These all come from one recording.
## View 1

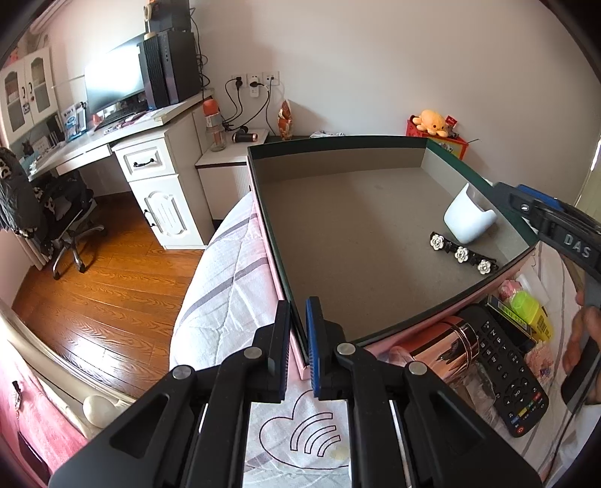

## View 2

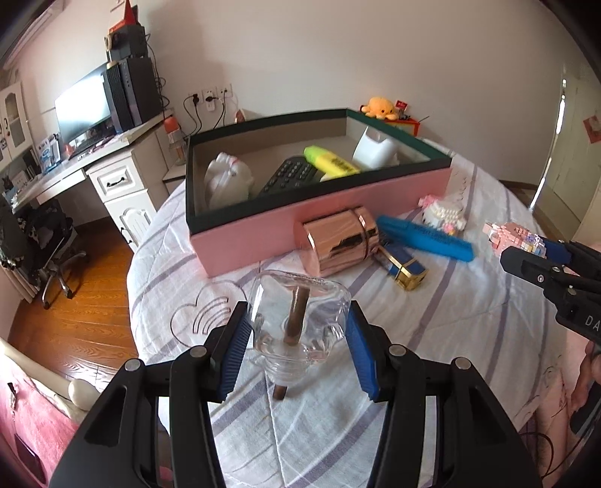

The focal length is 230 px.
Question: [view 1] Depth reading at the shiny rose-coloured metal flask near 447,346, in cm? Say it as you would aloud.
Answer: Eleven centimetres

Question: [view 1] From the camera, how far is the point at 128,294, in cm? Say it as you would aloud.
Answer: Ninety-eight centimetres

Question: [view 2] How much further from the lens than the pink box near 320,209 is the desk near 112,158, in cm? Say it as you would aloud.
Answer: Fifty-one centimetres

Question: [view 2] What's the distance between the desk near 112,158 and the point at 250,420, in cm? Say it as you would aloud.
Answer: One hundred six centimetres

